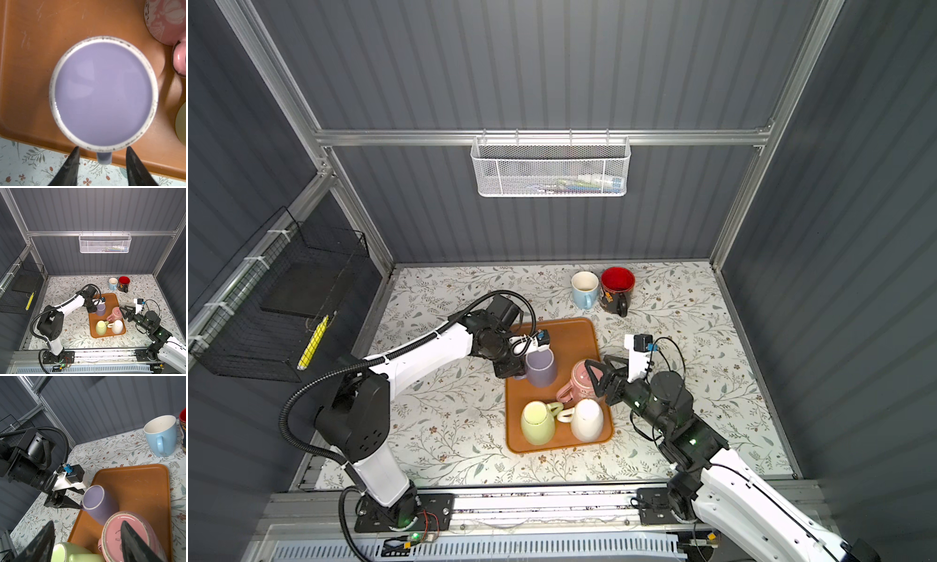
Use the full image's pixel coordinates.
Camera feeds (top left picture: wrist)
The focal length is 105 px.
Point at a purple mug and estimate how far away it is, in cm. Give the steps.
Location: (103, 91)
Endpoints: (63, 54), (143, 134)
Span in pixels = sqrt((143 - 63)**2 + (134 - 54)**2) = 113 px
Physical span ~ 7.3 cm
Distance from the camera = focal length * physical span / span in pixels = 105 * 7.3 / 113 = 6.8 cm
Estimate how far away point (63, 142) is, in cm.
16.8
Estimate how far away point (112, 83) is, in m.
0.071
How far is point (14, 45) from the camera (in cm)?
15.7
